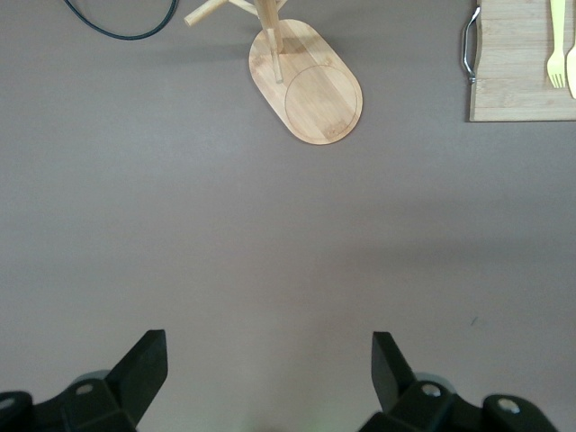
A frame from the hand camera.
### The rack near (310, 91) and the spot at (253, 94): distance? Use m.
Best guess: 0.097 m.

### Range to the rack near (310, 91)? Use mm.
About 575 mm.

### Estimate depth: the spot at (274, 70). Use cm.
The camera is 57.2 cm from the spot at (274, 70).

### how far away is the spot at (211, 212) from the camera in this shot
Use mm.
Close to 621 mm.

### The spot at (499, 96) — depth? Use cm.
About 56.2 cm from the camera.

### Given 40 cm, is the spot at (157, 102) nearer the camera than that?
no

